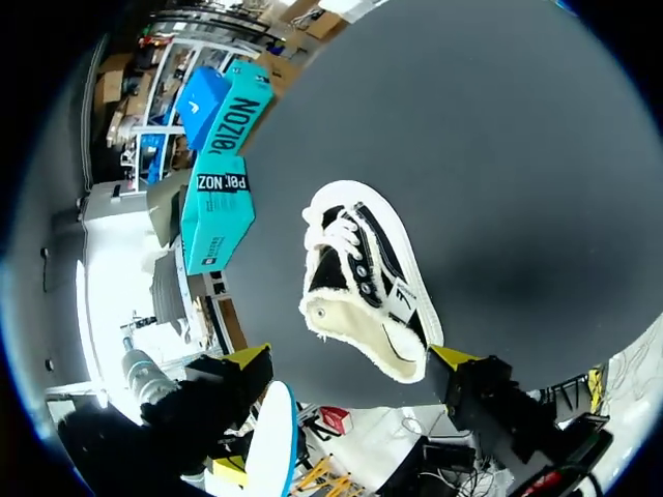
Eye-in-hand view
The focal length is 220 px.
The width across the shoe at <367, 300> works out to 0.139 metres.
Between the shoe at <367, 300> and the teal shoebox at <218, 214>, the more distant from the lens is the teal shoebox.
